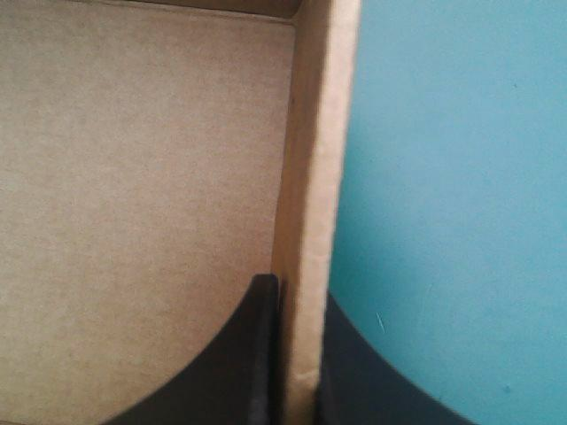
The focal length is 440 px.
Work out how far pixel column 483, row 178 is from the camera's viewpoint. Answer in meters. 0.252 m.
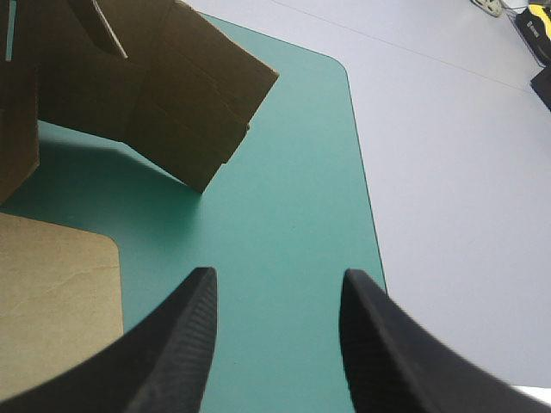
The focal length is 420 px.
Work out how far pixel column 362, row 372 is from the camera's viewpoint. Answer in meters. 0.099 m.
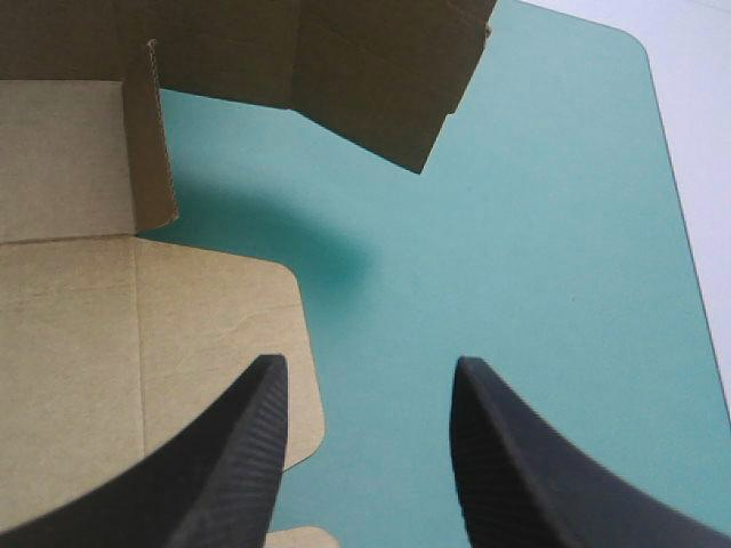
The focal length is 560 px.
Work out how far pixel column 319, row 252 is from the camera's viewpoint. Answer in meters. 0.374 m.
